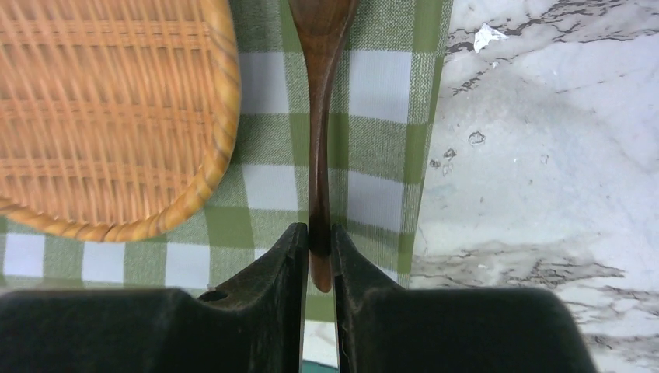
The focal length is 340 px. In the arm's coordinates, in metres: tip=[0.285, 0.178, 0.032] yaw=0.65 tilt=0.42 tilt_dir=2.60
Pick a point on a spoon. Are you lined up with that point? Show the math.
Spoon: pixel (323, 17)
Spot straight below the gripper: (325, 214)
Error right in the image: about 0.003 m
Error up in the image: about 0.085 m
Image right, in the arm's axes = (cos(yaw), sin(yaw)) = (cos(0.65), sin(0.65)) = (0.796, 0.605)
Image up, in the arm's axes = (-sin(yaw), cos(yaw)) = (-0.605, 0.796)
Move = error right * image right + error up * image up = 0.003 * (0.796, 0.605) + 0.085 * (-0.605, 0.796) = (-0.049, 0.069) m
New position = tip + move = (0.285, 0.178) + (-0.049, 0.069) = (0.236, 0.247) m
Distance to move = sqrt((-0.049)^2 + 0.069^2) = 0.085 m
Lined up (within 0.02 m)? 0.085 >= 0.02, so no
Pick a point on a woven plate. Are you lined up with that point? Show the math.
Woven plate: pixel (120, 77)
Spot straight below the gripper: (325, 214)
Error right in the image: about -0.078 m
Error up in the image: about 0.066 m
Image right, in the arm's axes = (cos(yaw), sin(yaw)) = (cos(0.65), sin(0.65)) = (0.796, 0.605)
Image up, in the arm's axes = (-sin(yaw), cos(yaw)) = (-0.605, 0.796)
Move = error right * image right + error up * image up = -0.078 * (0.796, 0.605) + 0.066 * (-0.605, 0.796) = (-0.102, 0.005) m
New position = tip + move = (0.285, 0.178) + (-0.102, 0.005) = (0.183, 0.183) m
Distance to move = sqrt((-0.102)^2 + 0.005^2) = 0.102 m
Lined up (within 0.02 m)? 0.102 >= 0.02, so no
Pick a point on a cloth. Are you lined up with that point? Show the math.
Cloth: pixel (390, 67)
Spot straight below the gripper: (325, 214)
Error right in the image: about 0.026 m
Error up in the image: about 0.069 m
Image right, in the arm's axes = (cos(yaw), sin(yaw)) = (cos(0.65), sin(0.65)) = (0.796, 0.605)
Image up, in the arm's axes = (-sin(yaw), cos(yaw)) = (-0.605, 0.796)
Move = error right * image right + error up * image up = 0.026 * (0.796, 0.605) + 0.069 * (-0.605, 0.796) = (-0.021, 0.071) m
New position = tip + move = (0.285, 0.178) + (-0.021, 0.071) = (0.264, 0.249) m
Distance to move = sqrt((-0.021)^2 + 0.071^2) = 0.074 m
Lined up (within 0.02 m)? 0.074 >= 0.02, so no
